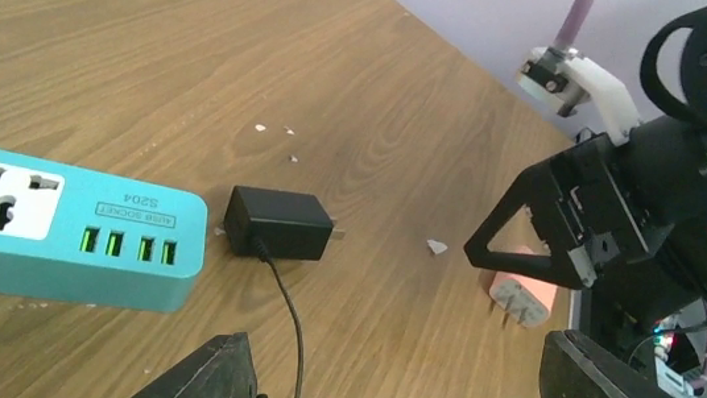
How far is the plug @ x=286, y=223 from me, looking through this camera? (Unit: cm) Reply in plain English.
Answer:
Seen from the camera, the plug @ x=286, y=223 lies at a depth of 26.8 centimetres.
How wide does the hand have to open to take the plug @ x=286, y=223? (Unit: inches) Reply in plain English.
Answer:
The true width of the plug @ x=286, y=223 is 1.4 inches.
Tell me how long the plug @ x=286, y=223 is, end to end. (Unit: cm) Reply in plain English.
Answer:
Lengthwise, the plug @ x=286, y=223 comes in at around 5.9 centimetres.
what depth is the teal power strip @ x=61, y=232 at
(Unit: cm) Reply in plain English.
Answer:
In this image, the depth of the teal power strip @ x=61, y=232 is roughly 20.5 centimetres.
